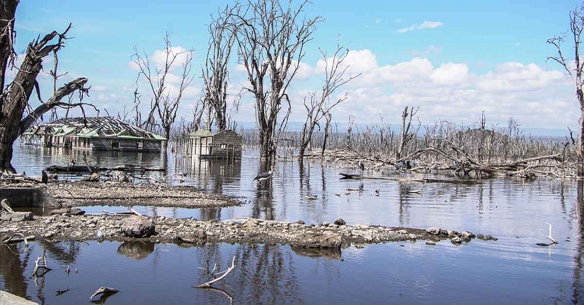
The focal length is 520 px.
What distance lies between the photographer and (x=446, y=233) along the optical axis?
11867 mm

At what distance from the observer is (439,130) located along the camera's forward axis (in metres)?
57.5

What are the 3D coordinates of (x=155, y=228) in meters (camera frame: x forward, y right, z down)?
(10.63, -2.82, 1.56)

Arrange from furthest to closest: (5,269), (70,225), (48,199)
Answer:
(48,199)
(70,225)
(5,269)

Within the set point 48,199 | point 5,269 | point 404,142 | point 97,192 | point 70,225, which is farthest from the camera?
point 404,142

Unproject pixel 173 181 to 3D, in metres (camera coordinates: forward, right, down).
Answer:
(22.73, -5.20, 1.30)

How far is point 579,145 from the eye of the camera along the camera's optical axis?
31.5 metres

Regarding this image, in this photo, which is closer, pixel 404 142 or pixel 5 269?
pixel 5 269

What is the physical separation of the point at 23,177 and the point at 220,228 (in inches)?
356

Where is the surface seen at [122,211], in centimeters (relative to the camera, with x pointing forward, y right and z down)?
(1374, -451, 156)

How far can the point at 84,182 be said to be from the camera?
742 inches

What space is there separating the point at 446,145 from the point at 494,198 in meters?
28.6

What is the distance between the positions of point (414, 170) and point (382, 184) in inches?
365

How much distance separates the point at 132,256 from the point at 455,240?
22.3 ft

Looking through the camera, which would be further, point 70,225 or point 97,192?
point 97,192

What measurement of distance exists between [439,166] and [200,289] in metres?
27.3

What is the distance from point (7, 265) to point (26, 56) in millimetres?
12521

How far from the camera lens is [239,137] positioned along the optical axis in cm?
4600

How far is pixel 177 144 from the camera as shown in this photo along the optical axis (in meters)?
59.7

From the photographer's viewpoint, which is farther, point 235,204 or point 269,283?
point 235,204

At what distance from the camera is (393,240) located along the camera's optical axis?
37.1 feet

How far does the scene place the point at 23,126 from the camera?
19109 mm

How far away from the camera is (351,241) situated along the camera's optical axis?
11000 millimetres
